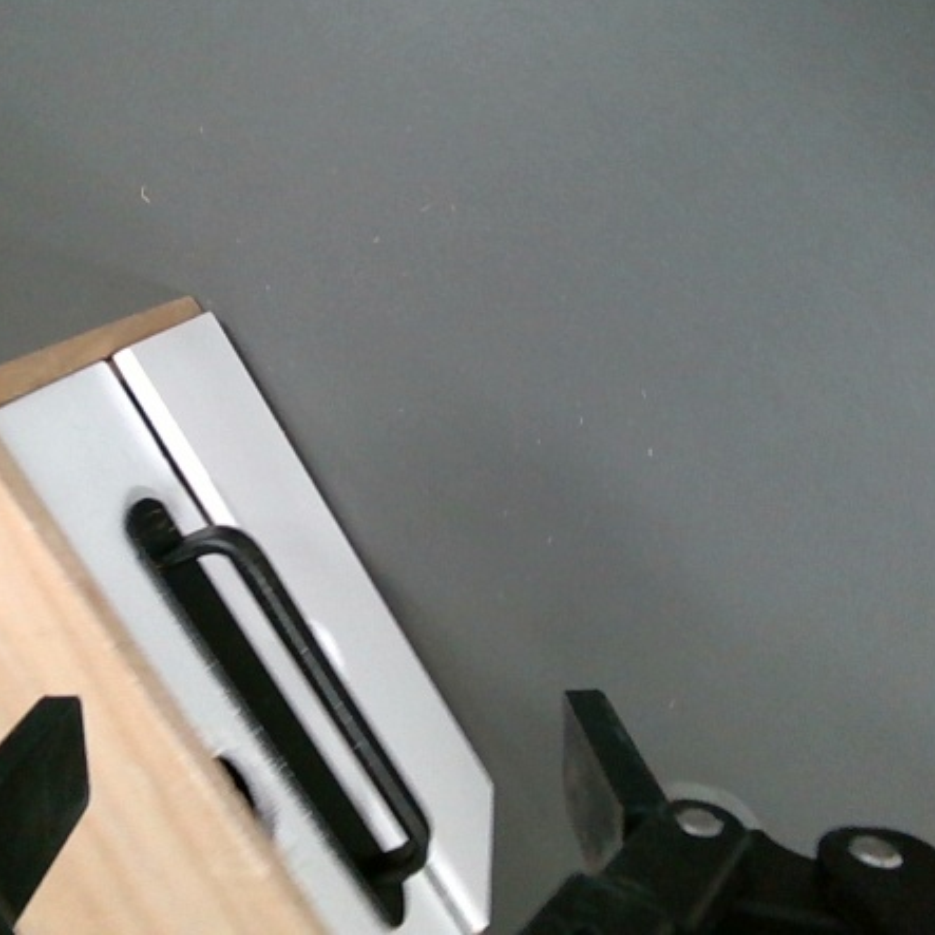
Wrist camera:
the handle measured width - 36 mm.
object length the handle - 164 mm.
